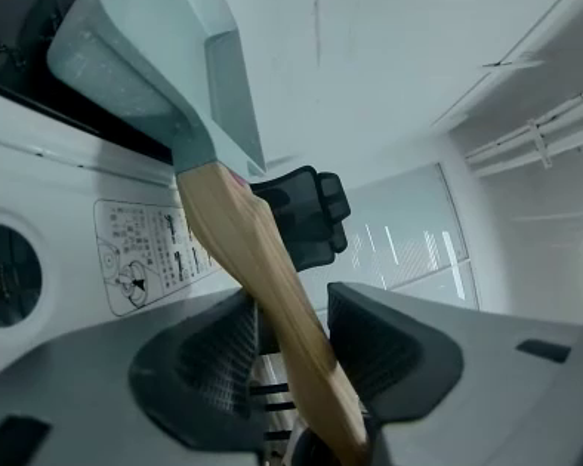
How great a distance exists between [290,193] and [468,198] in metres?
2.047

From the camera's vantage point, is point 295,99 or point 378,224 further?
point 378,224

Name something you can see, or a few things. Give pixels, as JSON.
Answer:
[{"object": "handle", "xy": [244, 231]}, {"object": "pan", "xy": [147, 22]}]

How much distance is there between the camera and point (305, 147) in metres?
1.400

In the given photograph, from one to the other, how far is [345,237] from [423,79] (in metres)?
1.546

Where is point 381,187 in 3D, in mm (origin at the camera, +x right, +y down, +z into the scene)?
(942, -455, 2220)

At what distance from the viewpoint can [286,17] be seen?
1.254ft

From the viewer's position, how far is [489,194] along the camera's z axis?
2.047 m

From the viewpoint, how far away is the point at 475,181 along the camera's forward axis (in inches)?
81.28

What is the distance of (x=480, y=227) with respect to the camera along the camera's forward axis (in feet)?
6.877

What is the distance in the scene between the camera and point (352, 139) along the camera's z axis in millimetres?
1508

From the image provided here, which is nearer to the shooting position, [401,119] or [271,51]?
[271,51]

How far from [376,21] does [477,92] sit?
4.382 feet

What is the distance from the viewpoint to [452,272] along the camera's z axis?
2180 mm

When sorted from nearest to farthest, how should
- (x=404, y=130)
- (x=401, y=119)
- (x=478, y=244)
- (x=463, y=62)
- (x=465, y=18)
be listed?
(x=465, y=18), (x=463, y=62), (x=401, y=119), (x=404, y=130), (x=478, y=244)

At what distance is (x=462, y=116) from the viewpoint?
5.252ft

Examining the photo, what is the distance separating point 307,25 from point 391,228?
213.0cm

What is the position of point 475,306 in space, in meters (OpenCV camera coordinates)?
(2.046, 0.938, 2.158)
